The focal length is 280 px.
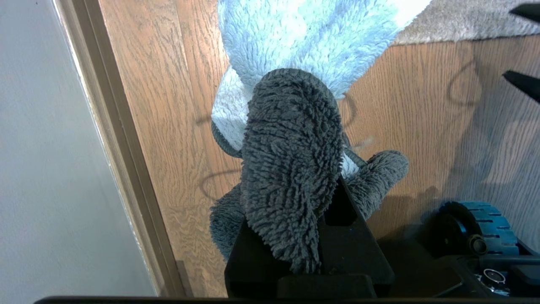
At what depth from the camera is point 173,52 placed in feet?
1.440

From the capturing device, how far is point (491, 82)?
445 mm

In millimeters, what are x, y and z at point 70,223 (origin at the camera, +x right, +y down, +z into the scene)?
(-262, 87, 360)

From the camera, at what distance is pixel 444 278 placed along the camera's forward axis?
0.354 metres

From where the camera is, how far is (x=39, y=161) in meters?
0.318

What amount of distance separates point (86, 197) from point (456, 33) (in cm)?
59.1

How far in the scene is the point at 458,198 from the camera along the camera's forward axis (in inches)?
21.09

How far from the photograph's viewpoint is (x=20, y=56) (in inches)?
11.84

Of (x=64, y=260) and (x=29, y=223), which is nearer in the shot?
(x=29, y=223)

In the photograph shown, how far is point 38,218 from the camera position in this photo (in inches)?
12.40

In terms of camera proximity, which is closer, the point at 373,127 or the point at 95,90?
the point at 95,90

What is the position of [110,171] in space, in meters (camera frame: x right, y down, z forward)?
(-0.257, 0.023, 0.445)

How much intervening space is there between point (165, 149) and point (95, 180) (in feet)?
0.424

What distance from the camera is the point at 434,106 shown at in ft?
1.522

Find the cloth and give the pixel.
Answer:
(291, 160)

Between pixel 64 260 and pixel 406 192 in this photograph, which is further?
pixel 406 192

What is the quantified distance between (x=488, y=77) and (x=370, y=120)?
0.195 metres

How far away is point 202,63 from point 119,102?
151 millimetres
